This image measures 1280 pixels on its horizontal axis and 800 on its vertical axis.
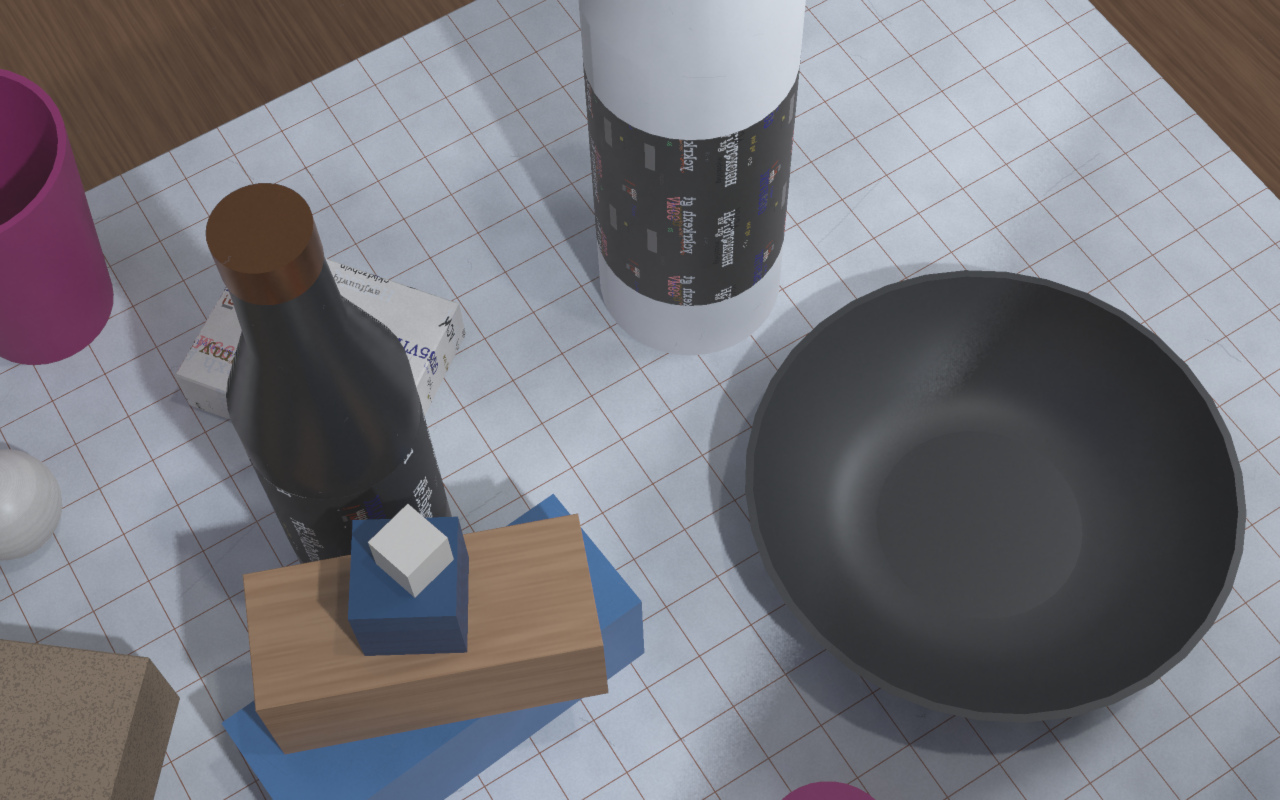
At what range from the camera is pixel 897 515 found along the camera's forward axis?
2.318 ft

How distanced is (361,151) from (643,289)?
0.166m

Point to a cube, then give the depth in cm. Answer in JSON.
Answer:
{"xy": [411, 550], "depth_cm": 54.3}

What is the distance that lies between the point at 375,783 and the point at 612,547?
0.471ft

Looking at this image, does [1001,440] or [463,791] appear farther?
[1001,440]

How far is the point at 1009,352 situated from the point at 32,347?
0.394 metres

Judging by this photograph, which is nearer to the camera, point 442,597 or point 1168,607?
point 442,597

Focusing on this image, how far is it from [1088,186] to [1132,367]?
0.109 meters

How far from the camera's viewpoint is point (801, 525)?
690 mm

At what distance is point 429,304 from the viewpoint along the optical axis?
72.9 cm

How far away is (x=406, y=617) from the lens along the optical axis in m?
0.551

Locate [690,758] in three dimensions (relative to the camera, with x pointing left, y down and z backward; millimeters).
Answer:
(-19, 132, -667)

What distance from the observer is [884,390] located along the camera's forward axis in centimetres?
72.2

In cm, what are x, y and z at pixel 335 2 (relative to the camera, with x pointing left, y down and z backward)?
(30.7, -40.0, -182.6)

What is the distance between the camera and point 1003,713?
2.068 feet

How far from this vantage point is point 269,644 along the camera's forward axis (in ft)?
1.913

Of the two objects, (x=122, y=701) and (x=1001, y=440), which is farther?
(x=1001, y=440)

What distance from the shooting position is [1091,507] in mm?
706
